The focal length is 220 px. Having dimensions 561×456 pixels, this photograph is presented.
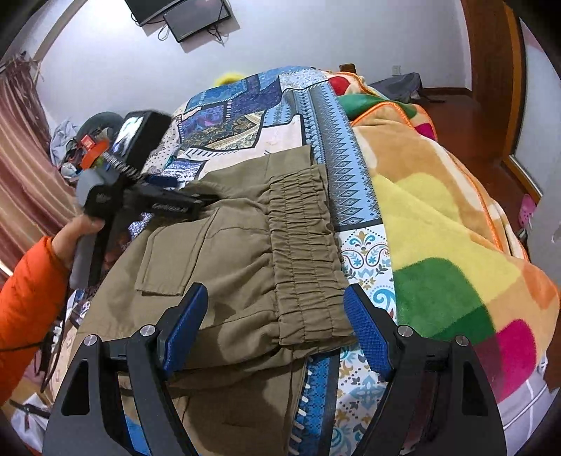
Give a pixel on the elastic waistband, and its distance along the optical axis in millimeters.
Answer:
[305, 253], 154 millimeters

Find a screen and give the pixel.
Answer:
(196, 17)

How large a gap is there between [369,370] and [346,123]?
1.096 ft

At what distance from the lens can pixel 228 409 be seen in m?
0.104

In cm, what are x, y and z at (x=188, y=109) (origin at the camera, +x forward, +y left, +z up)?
(66.2, 31.7, 45.7)

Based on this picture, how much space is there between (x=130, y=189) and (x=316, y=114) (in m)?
0.340

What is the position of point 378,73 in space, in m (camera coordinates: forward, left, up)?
(1.162, -0.789, 1.204)

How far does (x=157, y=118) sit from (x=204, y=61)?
1.446m

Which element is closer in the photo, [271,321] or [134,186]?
[271,321]

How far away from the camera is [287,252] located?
0.506ft

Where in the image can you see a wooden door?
[491, 70]

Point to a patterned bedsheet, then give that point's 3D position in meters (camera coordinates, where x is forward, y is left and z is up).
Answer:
[361,255], at (0.174, -0.074, -0.020)

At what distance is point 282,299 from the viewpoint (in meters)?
0.132

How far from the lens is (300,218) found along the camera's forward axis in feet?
0.555

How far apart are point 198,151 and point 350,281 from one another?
13.23 inches

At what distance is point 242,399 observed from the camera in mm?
108

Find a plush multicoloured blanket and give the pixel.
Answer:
(438,218)

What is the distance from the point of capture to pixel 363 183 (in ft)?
0.747

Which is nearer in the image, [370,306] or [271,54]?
[370,306]

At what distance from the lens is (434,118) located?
103.1 cm

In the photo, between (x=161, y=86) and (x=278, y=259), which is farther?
(x=161, y=86)

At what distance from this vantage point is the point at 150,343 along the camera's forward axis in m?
0.063
